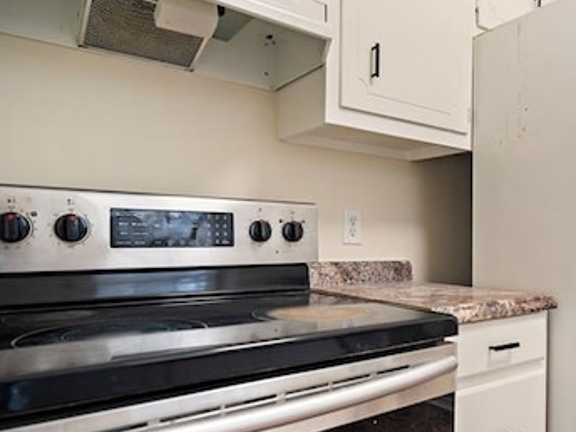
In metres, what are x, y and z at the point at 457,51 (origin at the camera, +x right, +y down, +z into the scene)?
(0.57, -0.55, 1.57)

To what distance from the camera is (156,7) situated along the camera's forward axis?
1201 mm

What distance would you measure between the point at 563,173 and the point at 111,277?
3.97 feet

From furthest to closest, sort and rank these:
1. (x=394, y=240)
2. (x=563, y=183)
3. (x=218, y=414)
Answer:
(x=394, y=240) > (x=563, y=183) > (x=218, y=414)

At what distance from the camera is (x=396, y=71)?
1.43m

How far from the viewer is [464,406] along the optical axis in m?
1.09

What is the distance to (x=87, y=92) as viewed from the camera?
138 cm

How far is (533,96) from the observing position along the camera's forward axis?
1386mm

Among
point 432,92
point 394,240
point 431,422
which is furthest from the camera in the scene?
point 394,240

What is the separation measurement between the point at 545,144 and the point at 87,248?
4.05 ft

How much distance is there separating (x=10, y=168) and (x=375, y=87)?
0.93m

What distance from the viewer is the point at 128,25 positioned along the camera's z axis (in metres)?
1.29

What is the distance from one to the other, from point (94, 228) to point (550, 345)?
1.24 m

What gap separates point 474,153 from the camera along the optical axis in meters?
1.59

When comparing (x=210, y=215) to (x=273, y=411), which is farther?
(x=210, y=215)

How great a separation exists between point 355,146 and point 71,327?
1.06m

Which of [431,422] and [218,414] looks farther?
[431,422]

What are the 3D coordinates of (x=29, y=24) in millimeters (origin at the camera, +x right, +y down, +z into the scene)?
(-585, -444, 1309)

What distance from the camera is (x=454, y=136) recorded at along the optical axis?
61.4 inches

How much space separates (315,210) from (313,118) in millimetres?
269

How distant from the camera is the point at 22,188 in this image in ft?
3.75

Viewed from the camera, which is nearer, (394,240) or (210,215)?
(210,215)

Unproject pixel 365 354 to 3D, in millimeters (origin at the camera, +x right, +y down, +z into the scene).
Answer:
(139, 244, 836)
